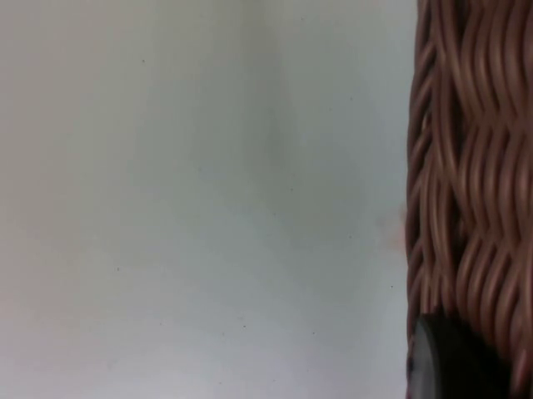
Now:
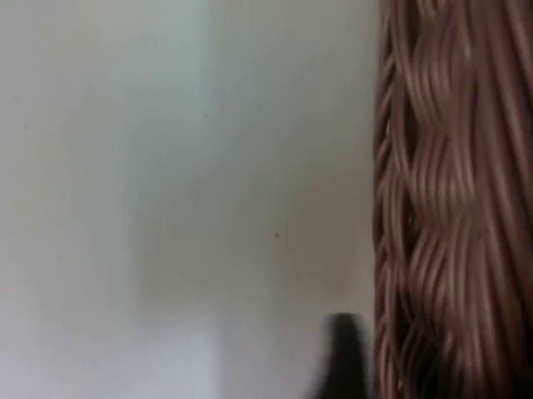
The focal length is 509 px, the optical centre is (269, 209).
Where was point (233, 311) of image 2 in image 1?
[98, 310]
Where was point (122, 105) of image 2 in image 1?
[37, 220]
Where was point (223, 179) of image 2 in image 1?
[87, 248]
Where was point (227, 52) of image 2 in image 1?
[84, 192]
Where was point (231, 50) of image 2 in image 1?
[86, 191]
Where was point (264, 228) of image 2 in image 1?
[110, 269]
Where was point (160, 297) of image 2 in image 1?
[60, 305]
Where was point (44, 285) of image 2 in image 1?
[6, 303]
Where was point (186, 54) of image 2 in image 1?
[65, 196]
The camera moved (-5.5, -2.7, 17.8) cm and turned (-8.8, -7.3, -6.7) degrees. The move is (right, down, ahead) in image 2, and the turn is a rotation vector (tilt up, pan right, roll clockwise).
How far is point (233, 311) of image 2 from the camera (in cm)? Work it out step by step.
Same point in image 1: (98, 310)
Lens distortion: small
Corrected for the turn = (98, 310) rotated by (8.8, 7.3, 6.7) degrees = (164, 213)
Shift in y = 213 − 311 = -98 px
Pixels from centre = 213 − 209 = 4 px
Depth = (focal length × move down − pixels from centre × move ahead) / shift = (509 × (-2.7) − 4 × 17.8) / (-98) = (-1374.3 − 71.2) / (-98) = -1445.5 / (-98) = 14.8 cm
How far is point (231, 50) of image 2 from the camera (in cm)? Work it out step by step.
Same point in image 1: (86, 191)
Lens distortion: small
Corrected for the turn = (86, 191) rotated by (8.8, 7.3, 6.7) degrees = (161, 97)
Shift in x = 161 − 231 = -70 px
Pixels from centre = 161 − 269 = -108 px
Depth = (focal length × move right − pixels from centre × move ahead) / shift = (509 × (-5.5) − (-108) × 17.8) / (-70) = (-2799.5 − (-1922.4)) / (-70) = -877.1 / (-70) = 12.5 cm
